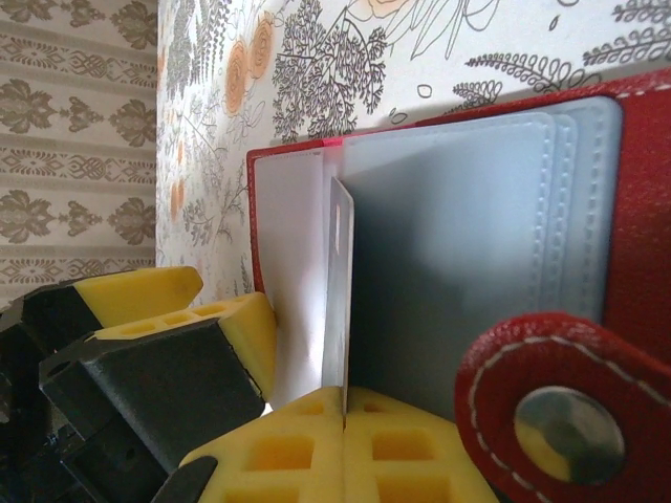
**Estimate the distance between the camera and point 503,299. In mm, please. Leave out the unit.**
74

**Estimate the distance between the camera and point 548,17. In mm, please. Leave out the unit.**
70

**Estimate the distance between the camera and point 109,365. In mm, please. Leave out the unit.**
108

**Estimate the distance between the camera and point 250,467. In mm, please. Leave out the unit.**
64

**Estimate the distance between the camera and point 260,380. In mm, please. Leave out the unit.**
134

**Estimate the distance between the camera and point 492,392. In mm, please. Leave out the unit.**
54

**Any idea how far point 548,17 is from point 260,380 in mm? Leave out the unit.**
122

**Estimate the true distance between point 250,467 and point 208,161. In mm, please. Leave out the unit.**
250

